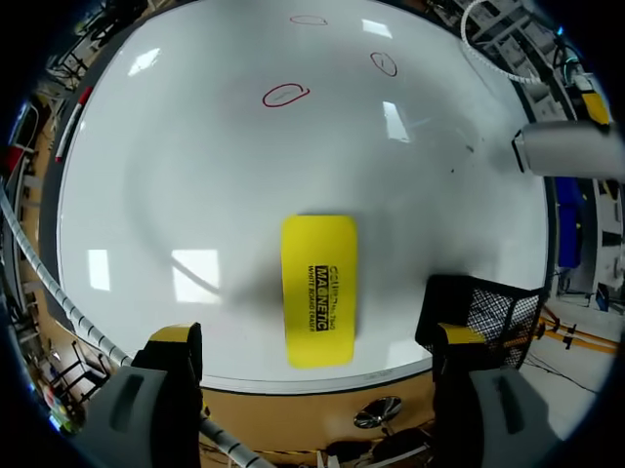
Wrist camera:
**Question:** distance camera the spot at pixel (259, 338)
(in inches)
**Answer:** 5.9 in.

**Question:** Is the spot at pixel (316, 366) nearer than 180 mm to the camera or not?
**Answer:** Yes.

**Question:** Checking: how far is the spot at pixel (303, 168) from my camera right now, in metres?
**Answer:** 0.154 m.

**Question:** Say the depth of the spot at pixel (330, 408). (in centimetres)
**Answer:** 16.5 cm.

